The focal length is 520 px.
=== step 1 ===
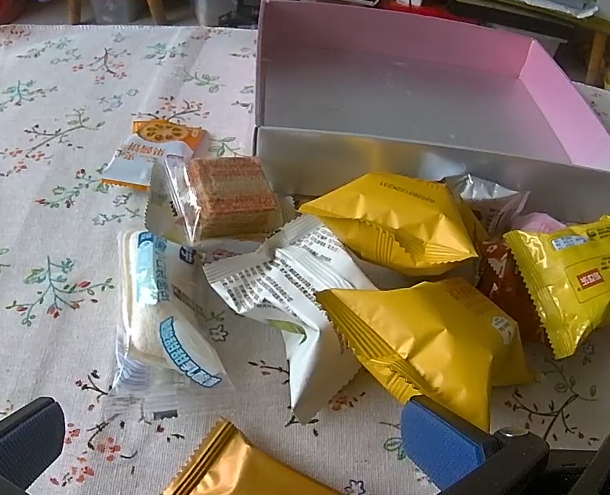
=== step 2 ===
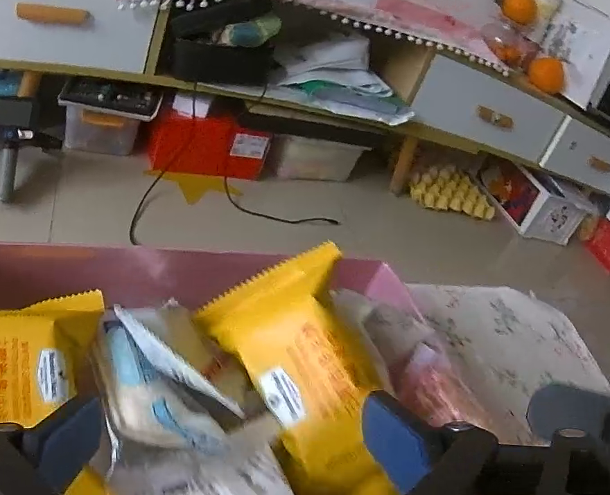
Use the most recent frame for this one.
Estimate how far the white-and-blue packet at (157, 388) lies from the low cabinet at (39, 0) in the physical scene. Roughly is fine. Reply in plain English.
Taking depth into account, the low cabinet at (39, 0) and the white-and-blue packet at (157, 388) are 77 cm apart.

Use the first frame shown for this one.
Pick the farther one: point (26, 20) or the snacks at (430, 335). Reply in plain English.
Of point (26, 20) and the snacks at (430, 335), the one sitting further away is point (26, 20).

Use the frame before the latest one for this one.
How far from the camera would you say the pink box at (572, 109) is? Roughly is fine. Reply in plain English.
The camera sees the pink box at (572, 109) at a depth of 36 cm.

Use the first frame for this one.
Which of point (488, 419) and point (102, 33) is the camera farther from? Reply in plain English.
Between point (488, 419) and point (102, 33), the greater distance from the camera belongs to point (102, 33).

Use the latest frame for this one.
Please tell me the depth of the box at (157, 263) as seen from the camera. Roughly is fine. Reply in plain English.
The camera depth at the box at (157, 263) is 26 cm.

